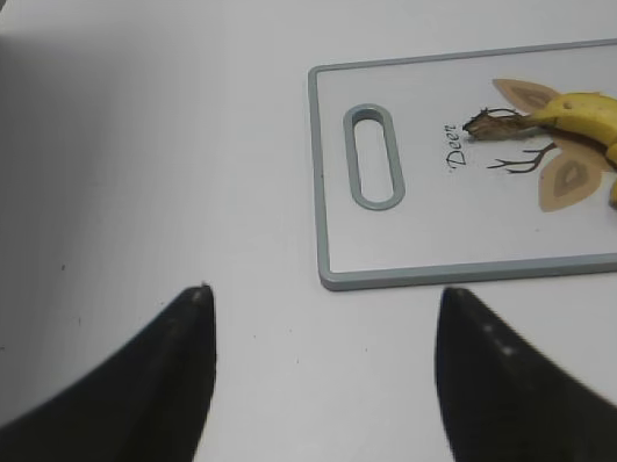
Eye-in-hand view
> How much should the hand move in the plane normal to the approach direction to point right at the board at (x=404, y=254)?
right by 2.3 in, then down by 4.5 in
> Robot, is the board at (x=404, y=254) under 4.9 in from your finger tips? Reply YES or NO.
NO
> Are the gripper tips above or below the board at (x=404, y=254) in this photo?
below
